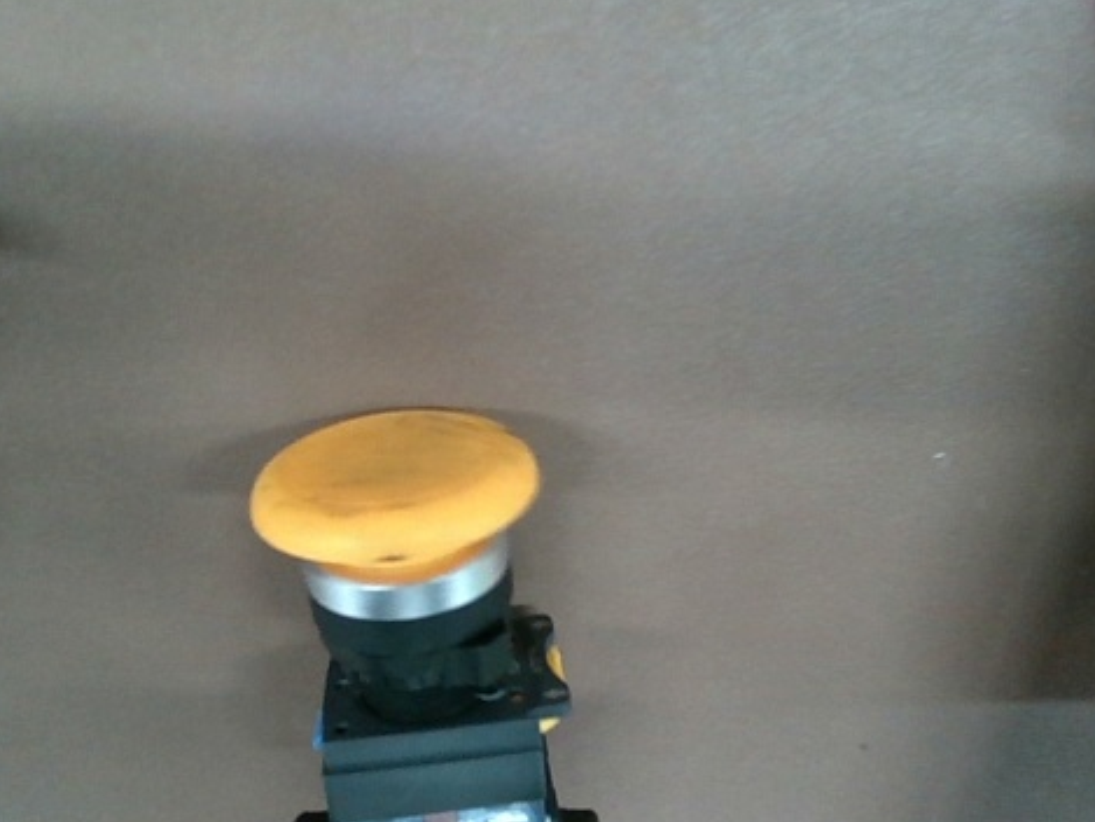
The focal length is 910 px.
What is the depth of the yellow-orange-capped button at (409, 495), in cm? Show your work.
Actual span ≈ 3.7 cm
Opposite edges: (253, 495), (535, 495)
Span in pixels = 535 − 253 = 282 px
Distance from the camera = focal length × actual span ÷ span in pixels = 910 × 3.7 ÷ 282 = 11.9 cm
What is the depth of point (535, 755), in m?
0.132
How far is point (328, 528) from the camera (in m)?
0.113
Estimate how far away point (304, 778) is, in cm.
16.7
